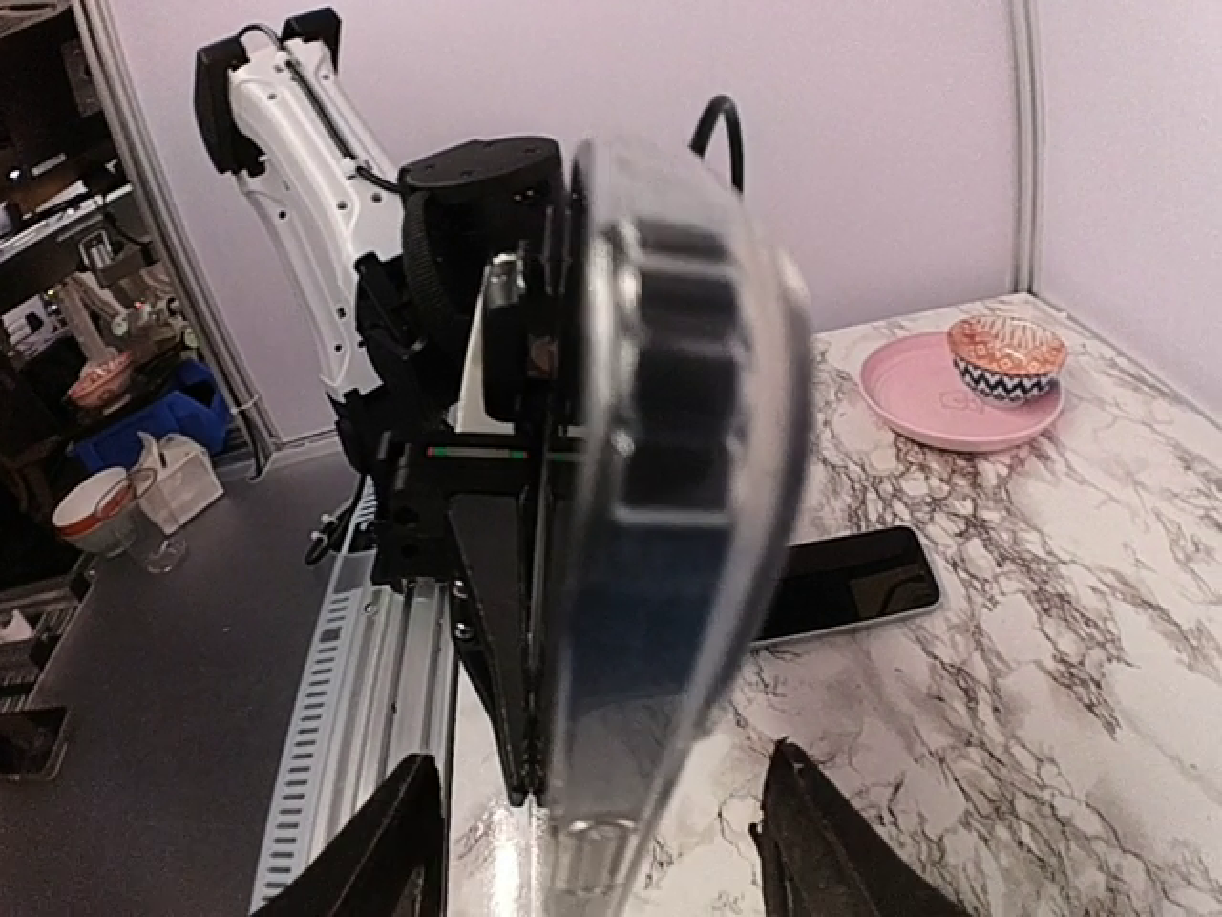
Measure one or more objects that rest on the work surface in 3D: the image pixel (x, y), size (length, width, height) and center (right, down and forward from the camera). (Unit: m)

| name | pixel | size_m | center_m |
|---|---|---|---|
| black smartphone | [841, 583] | [0.123, 0.061, 0.019] | [0.153, 0.085, 0.412] |

